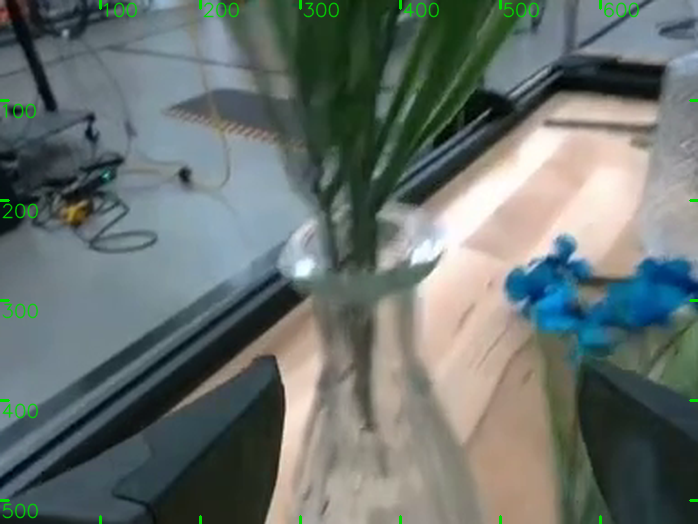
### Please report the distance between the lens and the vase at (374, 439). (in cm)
15.8

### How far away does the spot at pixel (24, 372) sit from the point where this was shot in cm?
172.1

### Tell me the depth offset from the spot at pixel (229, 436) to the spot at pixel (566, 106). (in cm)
52.0

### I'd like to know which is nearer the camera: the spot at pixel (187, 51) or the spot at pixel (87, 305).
spot at pixel (87, 305)

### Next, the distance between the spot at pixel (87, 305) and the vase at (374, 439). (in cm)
200.8

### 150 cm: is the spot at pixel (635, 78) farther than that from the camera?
No.

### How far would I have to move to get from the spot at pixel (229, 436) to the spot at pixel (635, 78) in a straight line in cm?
66.0

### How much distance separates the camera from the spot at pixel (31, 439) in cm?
26.9

